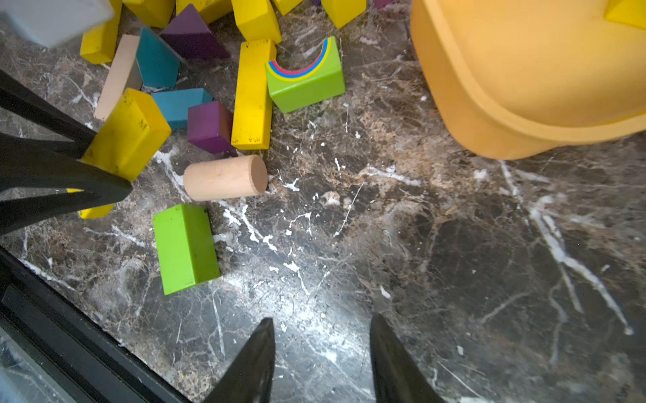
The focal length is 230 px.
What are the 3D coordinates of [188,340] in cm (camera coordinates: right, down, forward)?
(-11.5, 11.4, 19.5)

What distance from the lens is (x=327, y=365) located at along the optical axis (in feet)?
0.551

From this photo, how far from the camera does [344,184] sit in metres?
0.182

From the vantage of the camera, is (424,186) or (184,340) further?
(184,340)

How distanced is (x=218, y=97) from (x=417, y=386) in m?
0.248

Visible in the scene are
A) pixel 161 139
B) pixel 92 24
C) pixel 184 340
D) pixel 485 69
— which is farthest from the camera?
pixel 184 340

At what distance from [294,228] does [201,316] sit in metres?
0.109

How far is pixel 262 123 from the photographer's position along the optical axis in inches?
7.44

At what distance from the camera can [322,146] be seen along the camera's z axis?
191 millimetres

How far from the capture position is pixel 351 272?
17.2 centimetres

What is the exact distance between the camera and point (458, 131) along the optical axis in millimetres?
148

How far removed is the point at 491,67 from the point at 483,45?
1.8 centimetres

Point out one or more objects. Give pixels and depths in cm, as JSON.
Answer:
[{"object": "wooden cylinder", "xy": [225, 177], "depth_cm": 17.3}]

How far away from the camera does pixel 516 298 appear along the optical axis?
148mm

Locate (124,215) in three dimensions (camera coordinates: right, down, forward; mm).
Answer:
(-198, 15, 227)

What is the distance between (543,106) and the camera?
155 mm

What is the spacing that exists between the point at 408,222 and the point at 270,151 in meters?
0.128
